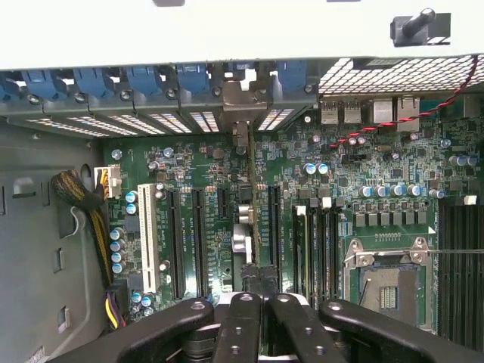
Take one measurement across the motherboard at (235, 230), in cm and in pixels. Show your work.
Real size ~ 27.2 cm
Opposite edges: (111, 237), (440, 220)
Apparent size = sqrt((440 - 111)**2 + (237 - 220)**2) = 329 px
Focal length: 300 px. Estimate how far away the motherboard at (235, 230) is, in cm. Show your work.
Distance from the camera = focal length * real size / apparent size = 300 * 27.2 / 329 = 24.8 cm
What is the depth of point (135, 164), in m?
0.240
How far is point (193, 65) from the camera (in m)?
0.118
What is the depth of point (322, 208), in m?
0.233
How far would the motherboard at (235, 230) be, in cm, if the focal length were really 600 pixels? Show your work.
Distance from the camera = focal length * real size / apparent size = 600 * 27.2 / 329 = 49.6 cm
